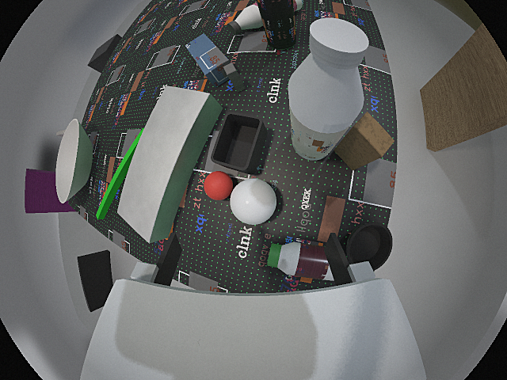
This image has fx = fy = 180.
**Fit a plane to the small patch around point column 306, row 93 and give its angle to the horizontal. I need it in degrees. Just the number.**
66

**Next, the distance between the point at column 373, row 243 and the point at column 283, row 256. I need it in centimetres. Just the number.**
13.1

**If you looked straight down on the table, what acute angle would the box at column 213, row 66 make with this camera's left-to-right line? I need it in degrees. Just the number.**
60

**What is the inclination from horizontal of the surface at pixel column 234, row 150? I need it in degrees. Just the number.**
0

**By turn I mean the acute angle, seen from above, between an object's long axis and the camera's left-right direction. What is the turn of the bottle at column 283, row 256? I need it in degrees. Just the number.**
9

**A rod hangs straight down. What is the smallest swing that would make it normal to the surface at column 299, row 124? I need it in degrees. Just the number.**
90

